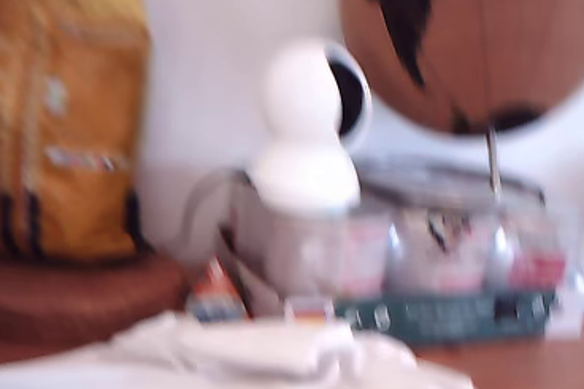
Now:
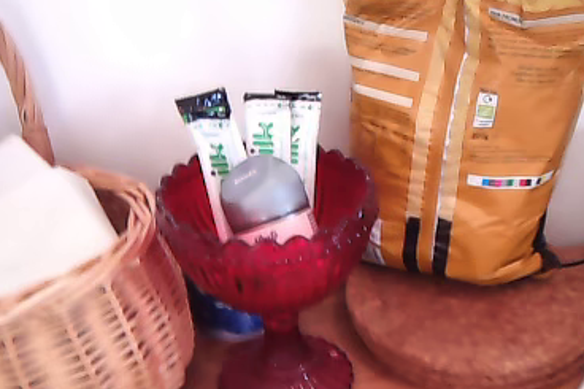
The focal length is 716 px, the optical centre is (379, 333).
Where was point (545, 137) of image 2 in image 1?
[118, 127]
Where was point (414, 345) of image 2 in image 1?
[1, 296]
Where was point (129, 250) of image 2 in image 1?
out of view
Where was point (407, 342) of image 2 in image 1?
out of view
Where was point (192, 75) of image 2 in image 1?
out of view
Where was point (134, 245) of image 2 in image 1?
out of view
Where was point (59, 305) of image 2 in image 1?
out of view
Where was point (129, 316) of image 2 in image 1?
out of view
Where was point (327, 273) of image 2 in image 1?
out of view
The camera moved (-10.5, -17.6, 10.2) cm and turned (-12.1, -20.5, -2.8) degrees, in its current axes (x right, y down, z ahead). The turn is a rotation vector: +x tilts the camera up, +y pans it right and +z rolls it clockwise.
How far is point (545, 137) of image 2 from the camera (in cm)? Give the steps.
Match in image 1: (118, 127)
Lens distortion: small
Corrected for the turn = (118, 127) rotated by (12.1, 20.5, 2.8) degrees = (390, -39)
Shift in y = -39 - 137 = -176 px
Pixels from centre = -39 - 333 = -372 px
Depth = (focal length * move down - pixels from centre * move ahead) / shift = (716 * (-17.6) - (-372) * 10.2) / (-176) = (-12601.6 - (-3794.4)) / (-176) = -8807.2 / (-176) = 50.0 cm
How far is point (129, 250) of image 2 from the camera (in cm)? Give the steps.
Match in image 1: out of view, so can't triangulate
Depth by eye: about 45.3 cm
